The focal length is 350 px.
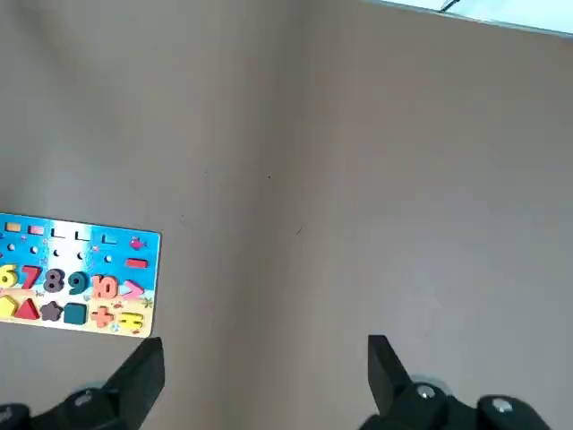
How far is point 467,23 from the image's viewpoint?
559 millimetres

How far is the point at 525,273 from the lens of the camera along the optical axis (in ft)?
1.924

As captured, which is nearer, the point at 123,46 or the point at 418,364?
the point at 123,46

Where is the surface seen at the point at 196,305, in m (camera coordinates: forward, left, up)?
(0.579, 0.153, -0.148)

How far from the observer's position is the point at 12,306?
569 mm

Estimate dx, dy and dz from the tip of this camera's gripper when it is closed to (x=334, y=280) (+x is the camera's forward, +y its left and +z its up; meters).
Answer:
(0.426, -0.087, -0.053)

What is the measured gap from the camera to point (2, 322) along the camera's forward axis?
57.6cm

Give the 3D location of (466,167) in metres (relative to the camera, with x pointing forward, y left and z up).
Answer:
(0.574, -0.297, 0.083)

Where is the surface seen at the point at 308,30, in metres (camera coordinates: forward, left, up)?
(0.555, -0.033, 0.299)

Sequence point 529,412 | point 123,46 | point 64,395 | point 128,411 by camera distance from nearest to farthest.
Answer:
point 529,412
point 128,411
point 123,46
point 64,395

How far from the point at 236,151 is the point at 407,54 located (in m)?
0.320

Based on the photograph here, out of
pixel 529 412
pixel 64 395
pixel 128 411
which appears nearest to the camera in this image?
pixel 529 412

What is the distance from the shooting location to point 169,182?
565 mm

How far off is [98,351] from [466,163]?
696 mm

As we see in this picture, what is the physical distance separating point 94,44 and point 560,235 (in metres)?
0.831

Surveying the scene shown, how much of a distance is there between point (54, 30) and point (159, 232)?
36.0 centimetres

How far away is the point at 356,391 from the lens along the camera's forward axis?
594 millimetres

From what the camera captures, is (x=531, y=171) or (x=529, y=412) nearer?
(x=529, y=412)

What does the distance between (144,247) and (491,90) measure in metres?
0.626

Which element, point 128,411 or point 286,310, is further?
point 286,310

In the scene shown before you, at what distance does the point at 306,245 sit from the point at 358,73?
0.292 metres

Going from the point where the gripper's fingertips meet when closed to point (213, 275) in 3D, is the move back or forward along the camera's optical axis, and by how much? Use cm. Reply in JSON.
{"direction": "forward", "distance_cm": 42.1}

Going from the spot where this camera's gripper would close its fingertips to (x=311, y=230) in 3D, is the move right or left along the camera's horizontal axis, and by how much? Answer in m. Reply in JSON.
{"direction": "right", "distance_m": 0.047}

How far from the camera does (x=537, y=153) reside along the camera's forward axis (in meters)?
0.575

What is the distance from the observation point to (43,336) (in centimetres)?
57.9

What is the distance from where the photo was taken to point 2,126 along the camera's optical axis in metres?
0.555

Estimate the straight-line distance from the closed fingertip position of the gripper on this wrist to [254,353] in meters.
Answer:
0.468
